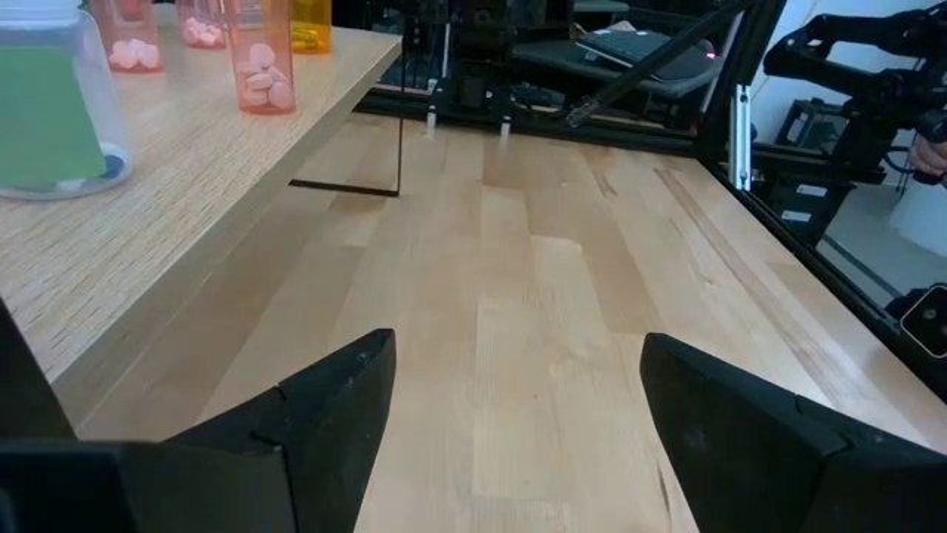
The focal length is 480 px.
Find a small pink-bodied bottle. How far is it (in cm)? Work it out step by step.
Pixel: (252, 46)
Edge pixels: (231, 58), (290, 55)
Size in the image = √((290 - 231)² + (58 - 55)²) = 59 px
Physical size ≈ 2.2 cm
Depth = focal length × physical size / size in the image = 480 × 2.2 / 59 = 17.9 cm
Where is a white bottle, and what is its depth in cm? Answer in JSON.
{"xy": [40, 22], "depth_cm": 10.1}
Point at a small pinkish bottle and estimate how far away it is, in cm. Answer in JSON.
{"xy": [201, 22], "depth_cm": 27.8}
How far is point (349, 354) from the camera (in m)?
0.091
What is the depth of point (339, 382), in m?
0.078
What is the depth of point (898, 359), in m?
0.379
